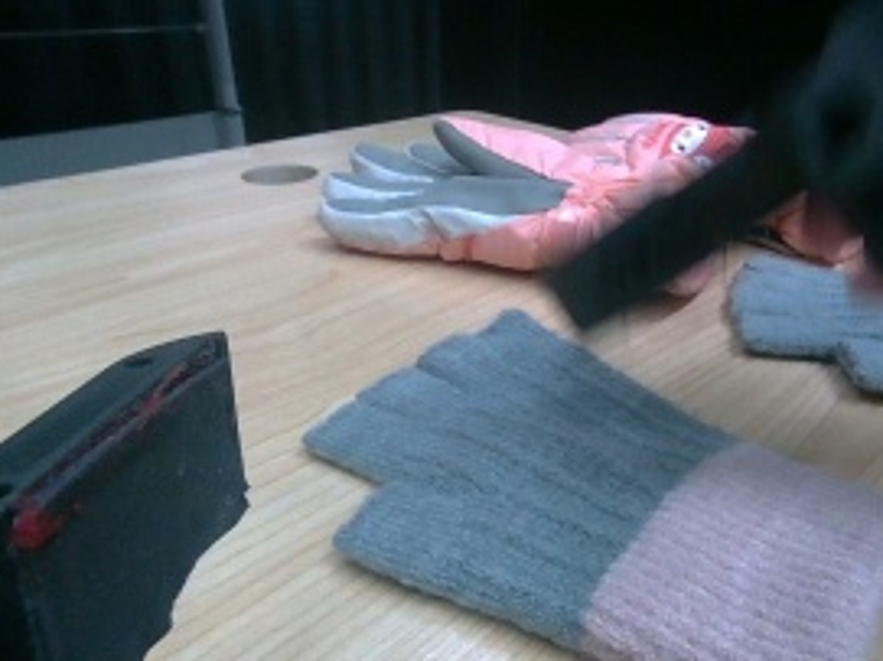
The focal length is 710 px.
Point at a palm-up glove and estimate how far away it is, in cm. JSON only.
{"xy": [506, 196], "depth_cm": 32.5}
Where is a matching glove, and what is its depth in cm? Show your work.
Location: (568, 509)
Endpoints: (355, 400), (871, 635)
Size in pixels = sqrt((871 - 355)^2 + (635 - 400)^2) = 567 px
Real size ≈ 15.2 cm
Depth = focal length * real size / size in pixels = 710 * 15.2 / 567 = 19.0 cm
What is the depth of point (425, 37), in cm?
125.5
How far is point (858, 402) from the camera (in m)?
0.246
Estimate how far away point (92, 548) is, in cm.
6.5
